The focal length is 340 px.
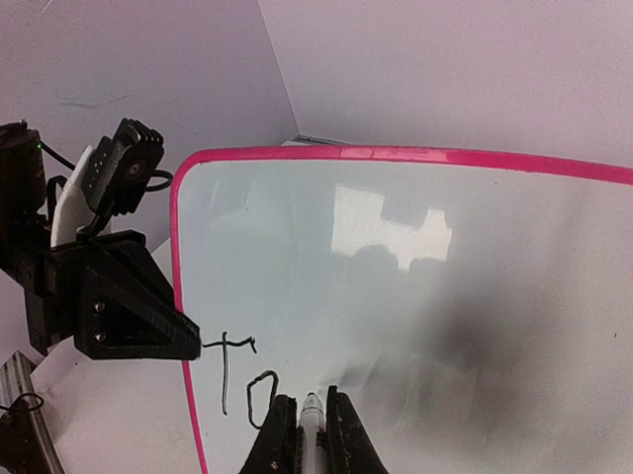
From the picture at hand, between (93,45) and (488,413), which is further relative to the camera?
(93,45)

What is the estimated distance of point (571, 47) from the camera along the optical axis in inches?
11.38

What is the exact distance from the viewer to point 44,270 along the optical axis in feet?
0.49

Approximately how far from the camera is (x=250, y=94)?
66.1 cm

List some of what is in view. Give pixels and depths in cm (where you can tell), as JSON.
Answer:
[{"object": "marker", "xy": [314, 405]}, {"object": "whiteboard", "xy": [475, 327], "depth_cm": 10.8}]

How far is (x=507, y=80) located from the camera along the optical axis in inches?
15.12

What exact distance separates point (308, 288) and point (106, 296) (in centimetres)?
12.2

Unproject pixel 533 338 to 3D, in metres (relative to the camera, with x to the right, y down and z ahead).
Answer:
(0.078, 0.035, 0.097)

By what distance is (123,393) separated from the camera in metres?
0.37

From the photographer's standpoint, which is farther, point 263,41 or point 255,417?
point 263,41

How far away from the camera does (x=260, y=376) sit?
0.16 meters

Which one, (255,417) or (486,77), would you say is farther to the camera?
(486,77)

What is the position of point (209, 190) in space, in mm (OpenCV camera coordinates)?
(-49, -23, 159)

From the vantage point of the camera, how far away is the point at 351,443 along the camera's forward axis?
0.217 feet

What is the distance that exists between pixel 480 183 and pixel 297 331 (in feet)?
0.32

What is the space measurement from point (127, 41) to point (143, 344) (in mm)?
500

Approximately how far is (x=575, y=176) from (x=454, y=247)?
0.05 meters

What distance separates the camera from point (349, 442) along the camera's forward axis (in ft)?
0.22
